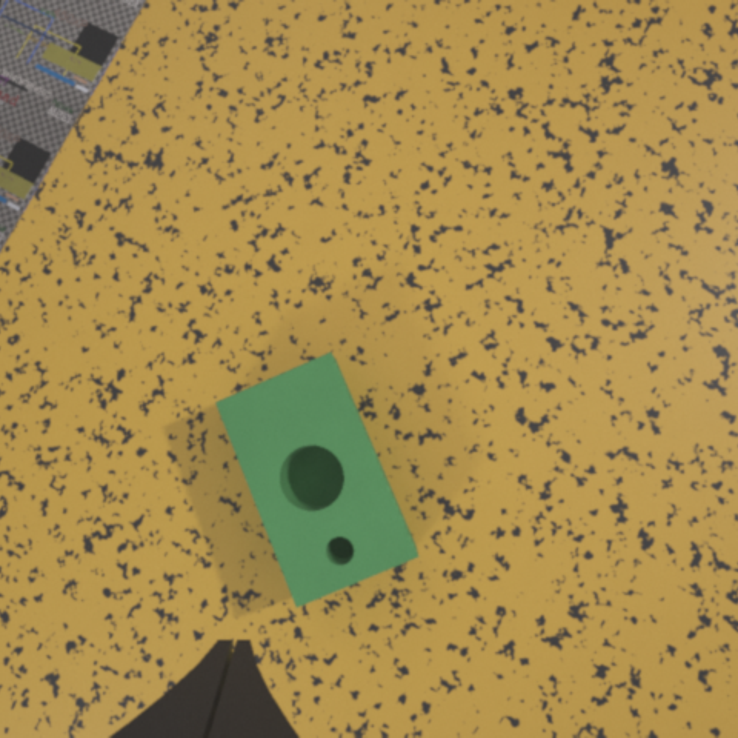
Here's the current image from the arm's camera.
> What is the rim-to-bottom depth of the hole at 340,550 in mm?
14
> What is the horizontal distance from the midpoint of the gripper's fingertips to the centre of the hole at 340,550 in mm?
8
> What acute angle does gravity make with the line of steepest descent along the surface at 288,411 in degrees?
90
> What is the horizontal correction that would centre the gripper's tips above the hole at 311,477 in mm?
25
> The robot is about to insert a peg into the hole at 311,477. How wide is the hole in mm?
24
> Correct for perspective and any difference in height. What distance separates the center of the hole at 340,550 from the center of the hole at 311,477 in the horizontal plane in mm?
28
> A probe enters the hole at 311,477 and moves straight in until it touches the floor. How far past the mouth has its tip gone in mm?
19
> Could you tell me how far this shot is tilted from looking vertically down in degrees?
7
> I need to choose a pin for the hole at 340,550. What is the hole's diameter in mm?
10
